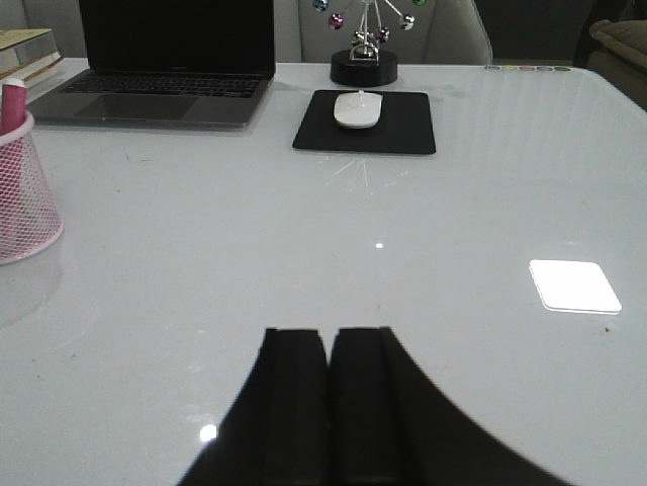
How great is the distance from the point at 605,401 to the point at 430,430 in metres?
0.264

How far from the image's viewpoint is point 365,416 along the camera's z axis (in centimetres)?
8.6

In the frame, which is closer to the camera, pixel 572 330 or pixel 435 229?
pixel 572 330

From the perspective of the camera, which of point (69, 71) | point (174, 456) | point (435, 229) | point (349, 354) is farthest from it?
point (69, 71)

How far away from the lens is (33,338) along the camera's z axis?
329 mm

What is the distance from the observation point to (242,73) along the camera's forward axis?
0.784 metres

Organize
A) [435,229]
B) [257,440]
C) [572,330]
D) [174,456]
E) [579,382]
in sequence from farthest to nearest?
1. [435,229]
2. [572,330]
3. [579,382]
4. [174,456]
5. [257,440]

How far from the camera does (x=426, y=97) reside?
70.8cm

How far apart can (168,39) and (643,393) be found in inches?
29.62

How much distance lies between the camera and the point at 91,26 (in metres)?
0.780

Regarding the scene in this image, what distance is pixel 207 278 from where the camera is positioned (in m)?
0.378

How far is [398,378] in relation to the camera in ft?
0.303

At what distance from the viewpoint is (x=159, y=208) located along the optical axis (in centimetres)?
46.5

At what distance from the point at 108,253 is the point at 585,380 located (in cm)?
35.3

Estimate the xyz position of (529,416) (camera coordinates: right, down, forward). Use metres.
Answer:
(0.116, 0.103, 0.279)

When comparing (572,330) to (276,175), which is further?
(276,175)

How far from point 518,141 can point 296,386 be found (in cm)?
56.5

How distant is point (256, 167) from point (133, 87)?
30.8 centimetres

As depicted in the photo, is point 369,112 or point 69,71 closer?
point 369,112

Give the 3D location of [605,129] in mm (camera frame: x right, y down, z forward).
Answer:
(349, -125, 615)

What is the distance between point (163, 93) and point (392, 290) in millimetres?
493

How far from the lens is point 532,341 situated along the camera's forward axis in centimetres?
32.5

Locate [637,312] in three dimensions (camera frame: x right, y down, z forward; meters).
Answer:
(0.219, 0.056, 0.347)
